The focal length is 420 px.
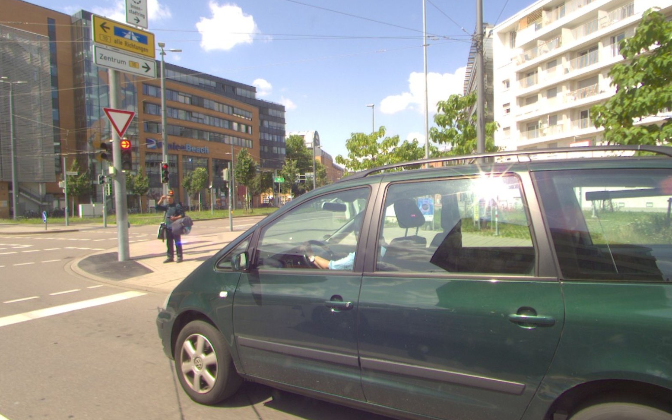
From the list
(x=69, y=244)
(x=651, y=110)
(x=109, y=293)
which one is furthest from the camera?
(x=69, y=244)

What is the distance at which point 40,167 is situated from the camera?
2284 inches

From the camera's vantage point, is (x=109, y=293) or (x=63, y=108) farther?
(x=63, y=108)

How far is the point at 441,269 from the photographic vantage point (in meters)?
3.20

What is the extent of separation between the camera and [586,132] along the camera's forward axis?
39.0 metres

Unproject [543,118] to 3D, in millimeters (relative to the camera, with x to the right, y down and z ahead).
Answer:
(22399, -9461, 44725)

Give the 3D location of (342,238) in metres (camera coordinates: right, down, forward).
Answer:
(0.08, 0.28, 4.40)

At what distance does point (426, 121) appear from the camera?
54.2 feet

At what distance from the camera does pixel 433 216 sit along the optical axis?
2.66 meters

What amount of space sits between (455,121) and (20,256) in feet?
56.9

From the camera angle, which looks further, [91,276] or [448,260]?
[91,276]

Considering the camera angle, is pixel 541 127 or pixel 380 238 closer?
pixel 380 238

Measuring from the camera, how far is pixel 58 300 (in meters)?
7.17

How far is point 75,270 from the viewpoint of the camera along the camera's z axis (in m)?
10.6

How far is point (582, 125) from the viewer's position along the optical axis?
129ft

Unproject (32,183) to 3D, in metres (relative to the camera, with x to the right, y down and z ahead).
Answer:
(-41.06, -3.42, 59.09)

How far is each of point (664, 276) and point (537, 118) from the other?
4893cm

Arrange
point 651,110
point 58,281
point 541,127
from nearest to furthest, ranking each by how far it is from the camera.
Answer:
1. point 58,281
2. point 651,110
3. point 541,127

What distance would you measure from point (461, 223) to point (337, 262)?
100cm

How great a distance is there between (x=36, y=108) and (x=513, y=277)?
6913 centimetres

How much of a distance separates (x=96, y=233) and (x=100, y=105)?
1227 cm

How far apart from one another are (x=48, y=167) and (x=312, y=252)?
6785cm

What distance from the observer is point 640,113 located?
10.6 meters
